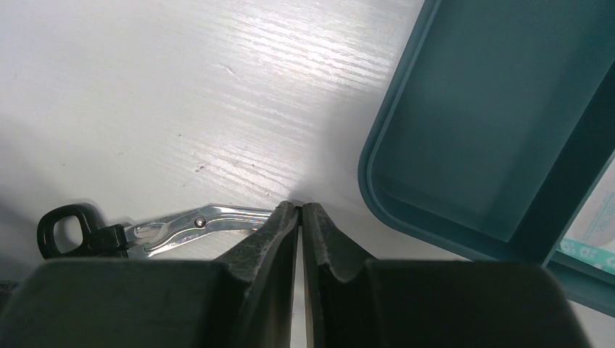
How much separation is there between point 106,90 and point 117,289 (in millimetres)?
157

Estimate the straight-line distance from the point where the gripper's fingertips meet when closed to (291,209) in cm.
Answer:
1.3

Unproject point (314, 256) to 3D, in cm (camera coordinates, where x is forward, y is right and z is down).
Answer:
(8.8, 0.3, 2.3)

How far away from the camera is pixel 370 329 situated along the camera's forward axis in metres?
0.04

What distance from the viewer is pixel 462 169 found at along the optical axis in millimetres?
136

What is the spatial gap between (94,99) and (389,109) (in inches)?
5.70

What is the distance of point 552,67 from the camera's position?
0.12 metres

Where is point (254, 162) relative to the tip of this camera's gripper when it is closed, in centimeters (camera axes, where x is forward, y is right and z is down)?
(0.1, -2.2, -2.3)

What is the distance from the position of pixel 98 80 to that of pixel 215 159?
0.07 meters

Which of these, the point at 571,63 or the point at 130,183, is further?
the point at 130,183

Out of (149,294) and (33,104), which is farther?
(33,104)

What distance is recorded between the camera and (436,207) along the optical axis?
141mm

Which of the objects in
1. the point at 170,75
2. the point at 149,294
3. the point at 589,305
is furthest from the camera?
the point at 170,75

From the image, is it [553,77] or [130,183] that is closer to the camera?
[553,77]

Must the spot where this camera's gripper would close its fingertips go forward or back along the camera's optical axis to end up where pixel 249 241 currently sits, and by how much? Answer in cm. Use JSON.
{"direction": "back", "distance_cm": 5.4}

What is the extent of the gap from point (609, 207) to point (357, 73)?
113 millimetres

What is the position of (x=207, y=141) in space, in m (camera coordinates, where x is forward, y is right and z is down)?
(0.152, -0.047, -0.015)

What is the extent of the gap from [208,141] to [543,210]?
0.15m

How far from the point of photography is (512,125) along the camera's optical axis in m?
0.13

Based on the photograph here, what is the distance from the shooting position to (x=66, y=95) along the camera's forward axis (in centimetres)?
15.9

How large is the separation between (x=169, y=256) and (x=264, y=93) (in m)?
0.10

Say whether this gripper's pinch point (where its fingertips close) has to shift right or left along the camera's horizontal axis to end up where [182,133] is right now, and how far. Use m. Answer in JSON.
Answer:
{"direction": "left", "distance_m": 0.058}

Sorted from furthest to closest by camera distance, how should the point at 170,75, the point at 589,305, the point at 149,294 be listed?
the point at 170,75, the point at 589,305, the point at 149,294

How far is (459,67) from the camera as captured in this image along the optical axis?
129mm

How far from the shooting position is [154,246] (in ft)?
0.54

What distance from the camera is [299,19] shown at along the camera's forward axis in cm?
13.5

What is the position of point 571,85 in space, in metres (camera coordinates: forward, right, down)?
(0.124, 0.106, -0.035)
